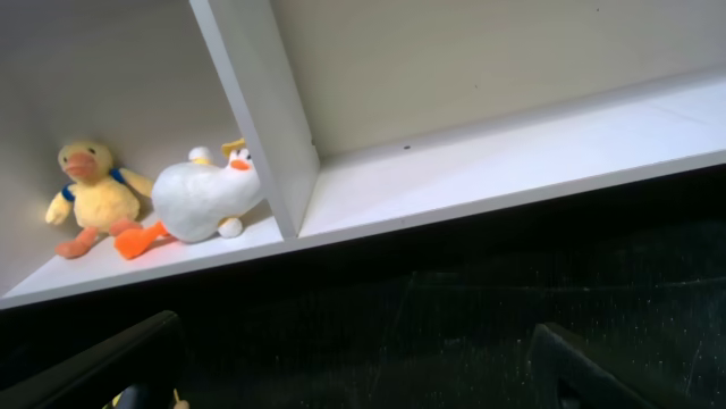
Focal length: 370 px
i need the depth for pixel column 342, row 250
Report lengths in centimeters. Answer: 43.8 cm
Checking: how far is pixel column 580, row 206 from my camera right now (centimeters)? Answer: 39.7 cm
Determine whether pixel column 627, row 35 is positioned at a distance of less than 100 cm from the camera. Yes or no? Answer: yes
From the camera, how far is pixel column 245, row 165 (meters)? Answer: 0.336 m
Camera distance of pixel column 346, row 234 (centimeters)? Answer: 31.8 cm
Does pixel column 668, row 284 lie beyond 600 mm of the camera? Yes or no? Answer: no
